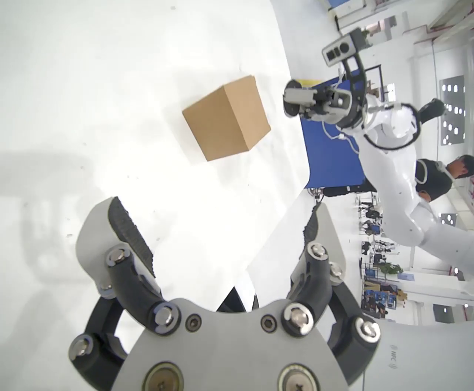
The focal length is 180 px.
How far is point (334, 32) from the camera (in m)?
4.42
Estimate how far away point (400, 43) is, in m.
4.63
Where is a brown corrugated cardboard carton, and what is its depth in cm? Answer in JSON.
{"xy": [227, 121], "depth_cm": 22.8}
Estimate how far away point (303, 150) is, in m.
0.62
